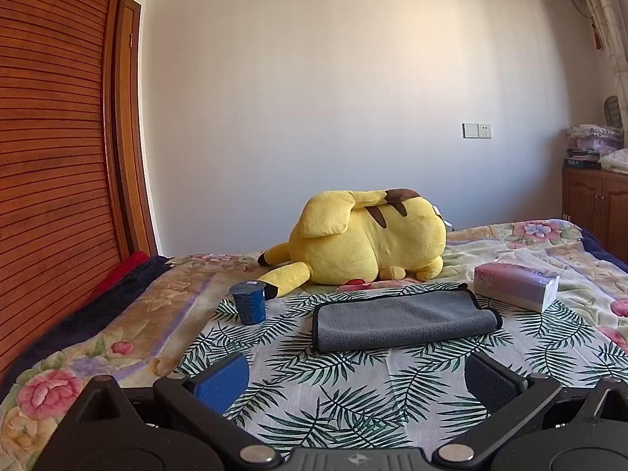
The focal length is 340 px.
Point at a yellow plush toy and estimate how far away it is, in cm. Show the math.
Position in the image: (347, 236)
Opposite edges: (345, 190), (355, 278)
Size in the image = √((355 - 345)² + (278 - 190)²) = 89 px
Actual size ≈ 21.3 cm
Depth = focal length × actual size / size in the image = 340 × 21.3 / 89 = 81.4 cm
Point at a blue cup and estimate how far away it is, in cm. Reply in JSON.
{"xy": [249, 295], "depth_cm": 56.6}
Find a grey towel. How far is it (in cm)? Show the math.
Position in the image: (435, 315)
Opposite edges: (312, 330), (491, 310)
Size in the image = √((491 - 312)² + (330 - 310)²) = 180 px
Actual size ≈ 28.1 cm
Depth = focal length × actual size / size in the image = 340 × 28.1 / 180 = 53.1 cm
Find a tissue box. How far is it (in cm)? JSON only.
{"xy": [517, 285], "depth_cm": 56.4}
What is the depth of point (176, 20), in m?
1.328
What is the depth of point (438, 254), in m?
0.812
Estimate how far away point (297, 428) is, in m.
0.336
